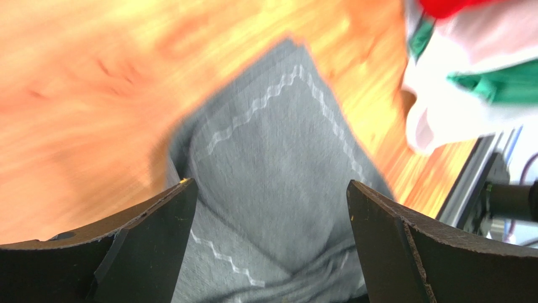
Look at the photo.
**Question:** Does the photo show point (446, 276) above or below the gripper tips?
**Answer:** below

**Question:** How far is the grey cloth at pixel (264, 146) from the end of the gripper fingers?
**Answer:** 98 millimetres

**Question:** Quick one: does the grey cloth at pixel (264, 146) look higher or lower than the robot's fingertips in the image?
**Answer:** higher

